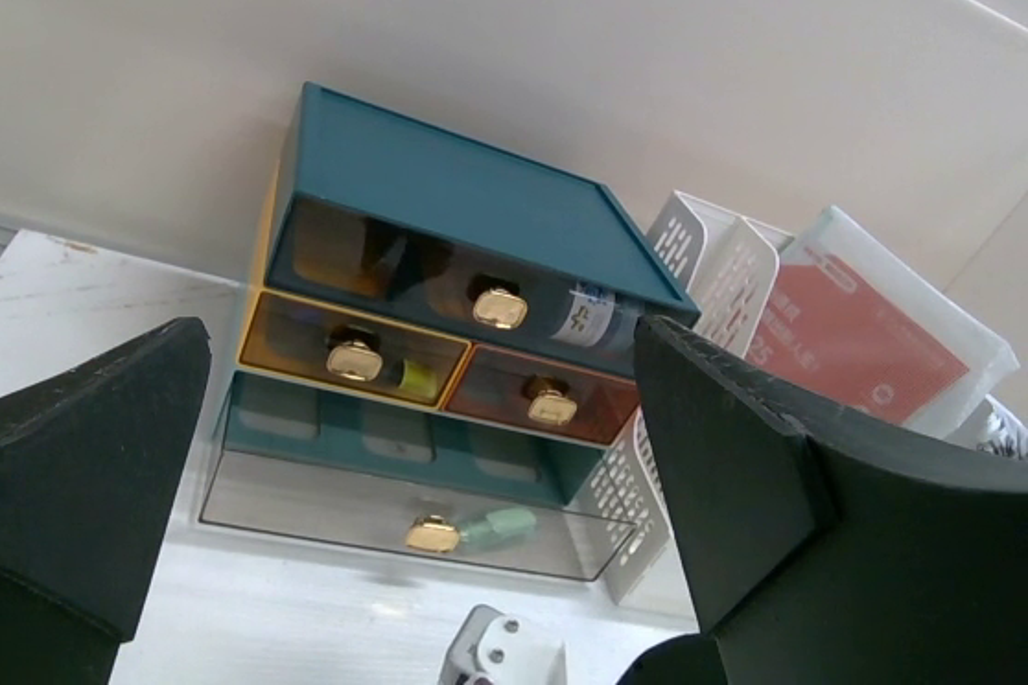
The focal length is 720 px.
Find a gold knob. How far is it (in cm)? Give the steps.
Location: (432, 536)
Endpoints: (408, 534), (459, 534)
Span in pixels = 459 - 408 = 51 px
Physical span ≈ 3.7 cm
Depth = focal length × physical span / span in pixels = 720 × 3.7 / 51 = 52.2 cm
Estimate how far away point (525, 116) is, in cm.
75.0
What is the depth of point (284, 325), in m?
0.51
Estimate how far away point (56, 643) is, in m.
0.09
